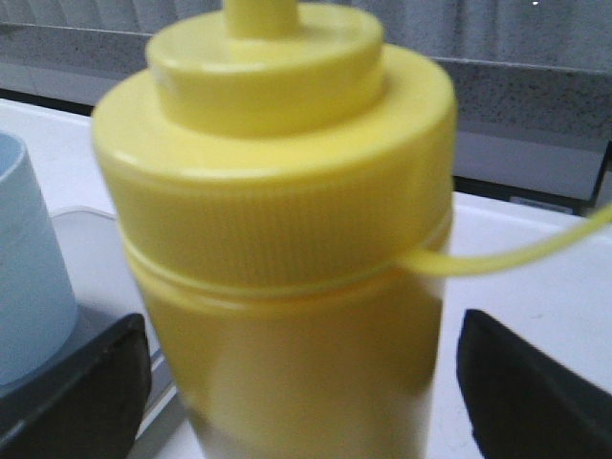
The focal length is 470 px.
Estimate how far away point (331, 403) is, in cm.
8.4
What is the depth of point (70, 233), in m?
0.279
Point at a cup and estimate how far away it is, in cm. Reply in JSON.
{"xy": [39, 310], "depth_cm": 18.3}
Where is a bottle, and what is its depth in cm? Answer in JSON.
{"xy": [274, 157], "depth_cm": 6.2}
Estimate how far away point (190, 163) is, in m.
0.063
